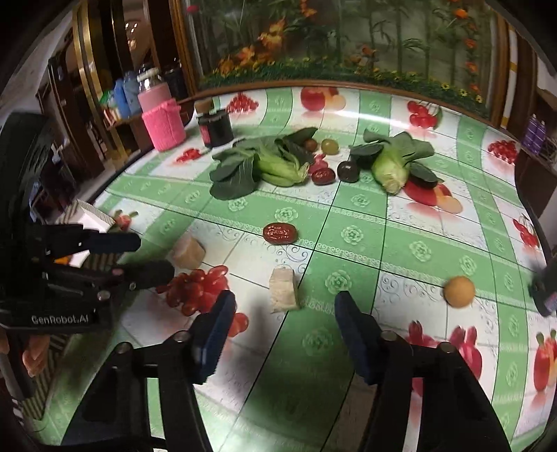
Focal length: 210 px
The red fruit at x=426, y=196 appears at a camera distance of 21.7 centimeters.
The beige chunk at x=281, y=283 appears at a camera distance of 13.5 centimeters.
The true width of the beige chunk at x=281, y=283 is 1.7 centimeters.
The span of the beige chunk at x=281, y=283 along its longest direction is 3.0 centimeters.
